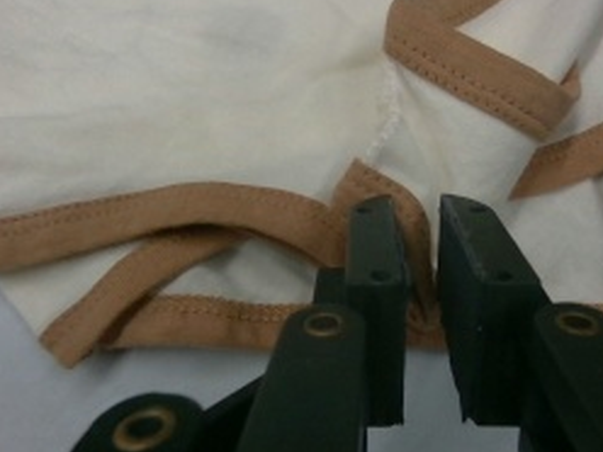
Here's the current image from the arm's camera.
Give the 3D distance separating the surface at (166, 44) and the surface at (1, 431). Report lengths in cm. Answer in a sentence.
The Euclidean distance from the surface at (166, 44) to the surface at (1, 431) measures 10.7 cm.

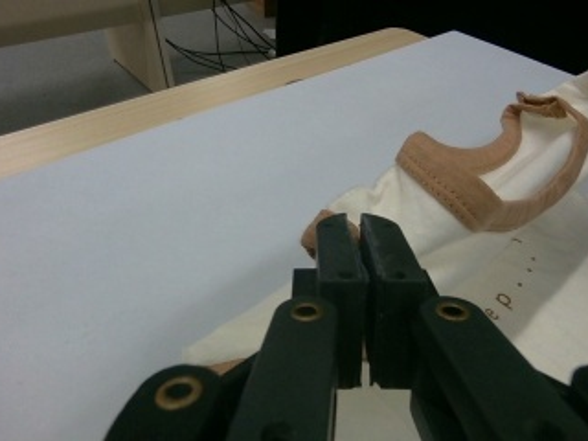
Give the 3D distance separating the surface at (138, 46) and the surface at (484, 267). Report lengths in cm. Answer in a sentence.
The Euclidean distance from the surface at (138, 46) to the surface at (484, 267) measures 179.5 cm.

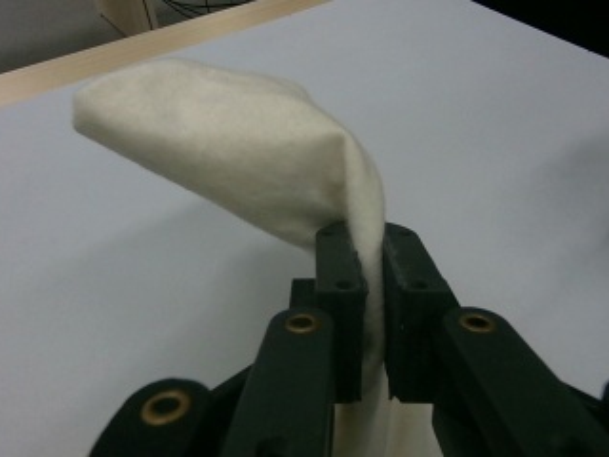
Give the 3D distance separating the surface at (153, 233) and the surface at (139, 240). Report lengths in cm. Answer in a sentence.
The Euclidean distance from the surface at (153, 233) to the surface at (139, 240) measures 0.9 cm.

